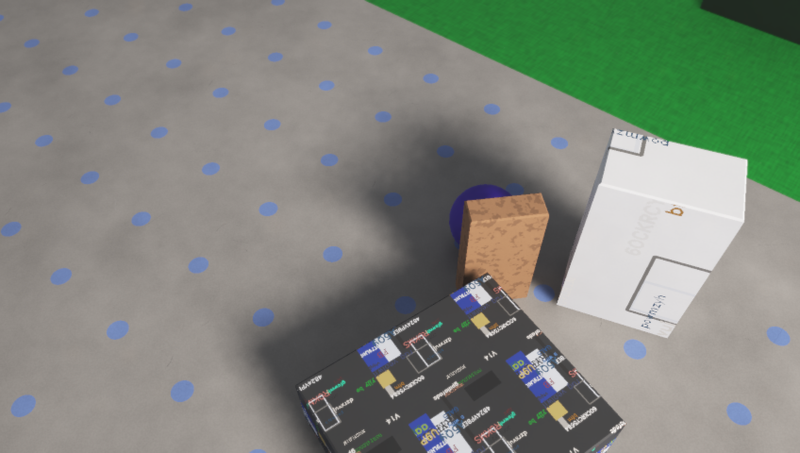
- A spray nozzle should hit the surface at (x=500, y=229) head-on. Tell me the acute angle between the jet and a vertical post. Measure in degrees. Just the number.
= 90
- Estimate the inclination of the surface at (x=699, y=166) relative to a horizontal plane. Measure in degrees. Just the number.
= 0
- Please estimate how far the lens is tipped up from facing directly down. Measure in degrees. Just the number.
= 39
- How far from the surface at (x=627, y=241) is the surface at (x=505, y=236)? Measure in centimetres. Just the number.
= 5
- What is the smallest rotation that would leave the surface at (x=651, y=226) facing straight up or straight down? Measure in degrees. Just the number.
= 90
